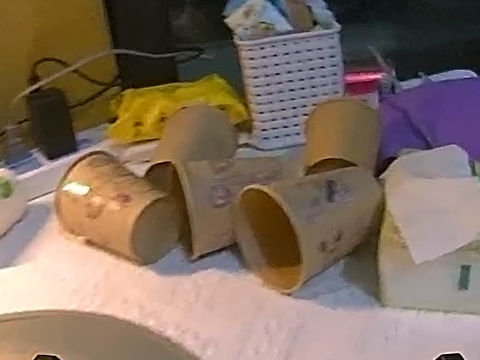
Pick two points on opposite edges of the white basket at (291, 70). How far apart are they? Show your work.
Physical size ~ 9.6 cm
Opposite edges: (246, 95), (343, 79)
Size in pixels = sqrt((343 - 246)**2 + (95 - 79)**2) = 98 px
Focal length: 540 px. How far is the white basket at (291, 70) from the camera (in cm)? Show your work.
Distance from the camera = focal length * physical size / size in pixels = 540 * 9.6 / 98 = 52.9 cm
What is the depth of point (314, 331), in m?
0.311
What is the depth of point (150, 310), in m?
0.348
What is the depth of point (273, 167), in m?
0.383
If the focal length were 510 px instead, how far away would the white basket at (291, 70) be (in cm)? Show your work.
Distance from the camera = focal length * physical size / size in pixels = 510 * 9.6 / 98 = 50.0 cm
